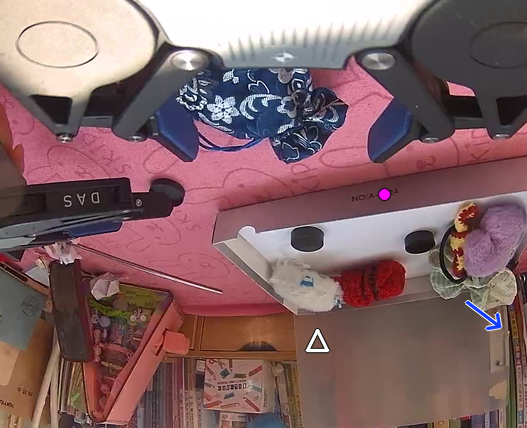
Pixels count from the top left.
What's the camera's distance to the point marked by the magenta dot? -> roughly 23.2 cm
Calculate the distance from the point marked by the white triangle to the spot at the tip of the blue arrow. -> roughly 26.4 cm
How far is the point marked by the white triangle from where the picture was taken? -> roughly 43.5 cm
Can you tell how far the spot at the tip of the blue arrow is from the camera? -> roughly 32.8 cm
